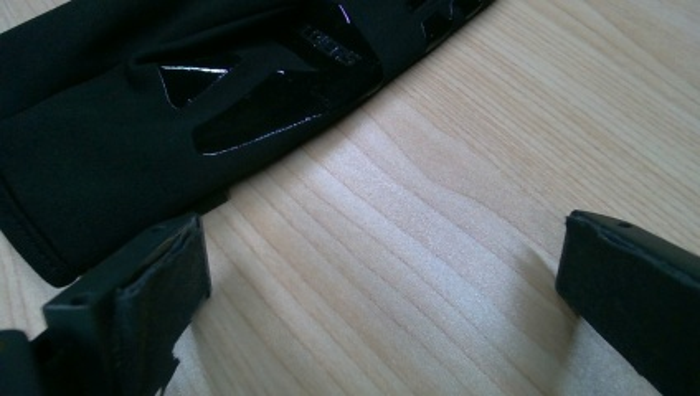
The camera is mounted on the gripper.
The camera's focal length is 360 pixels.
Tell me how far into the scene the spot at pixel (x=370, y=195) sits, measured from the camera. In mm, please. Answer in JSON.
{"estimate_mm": 112}

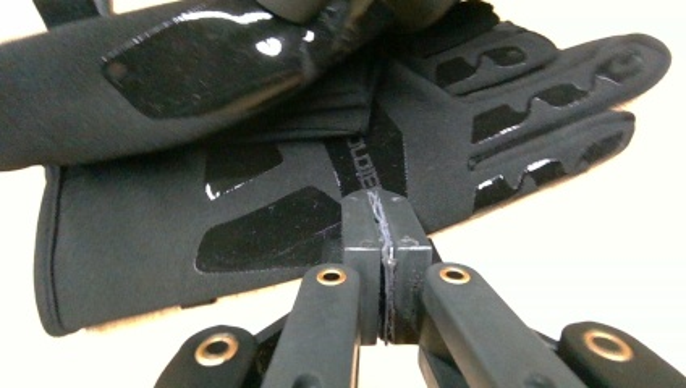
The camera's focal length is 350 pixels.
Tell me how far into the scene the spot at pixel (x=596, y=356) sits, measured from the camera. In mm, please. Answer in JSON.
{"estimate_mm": 48}

